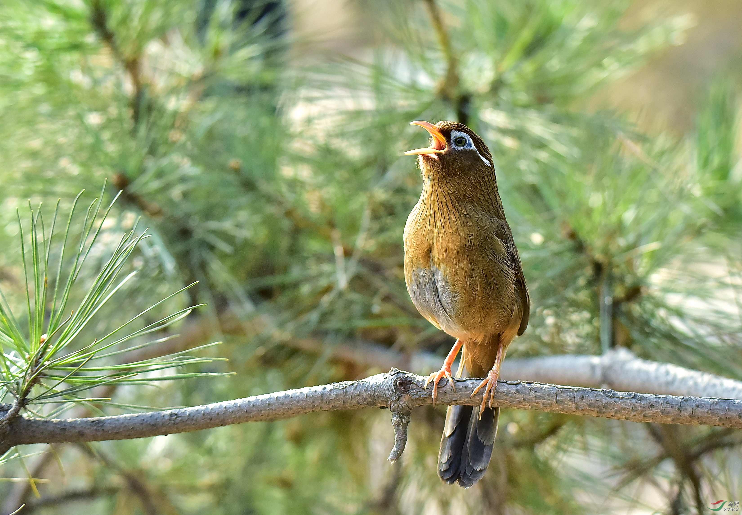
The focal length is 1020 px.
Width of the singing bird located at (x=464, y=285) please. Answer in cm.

about 6.9 centimetres

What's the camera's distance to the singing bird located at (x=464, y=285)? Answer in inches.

about 23.4 inches

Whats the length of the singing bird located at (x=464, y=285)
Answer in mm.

about 215 millimetres

